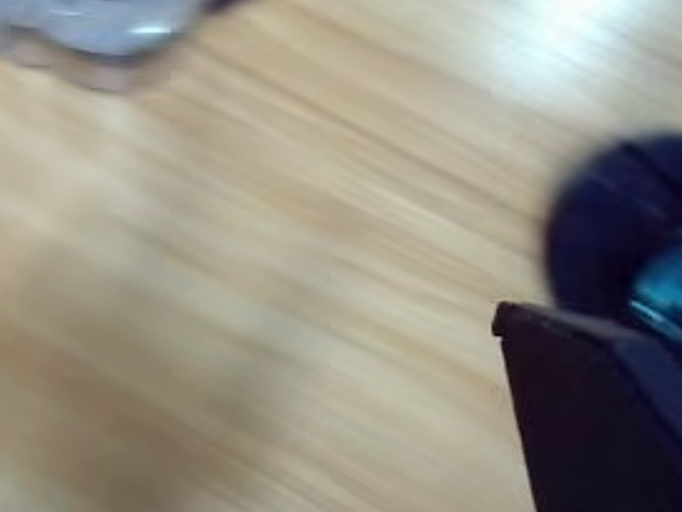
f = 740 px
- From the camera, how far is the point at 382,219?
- 12.1 in
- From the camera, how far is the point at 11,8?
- 10.5 in
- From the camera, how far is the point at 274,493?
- 10.2 in
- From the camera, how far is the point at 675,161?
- 13.2 in
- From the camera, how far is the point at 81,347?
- 10.2 in
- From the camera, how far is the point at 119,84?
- 11.6 in
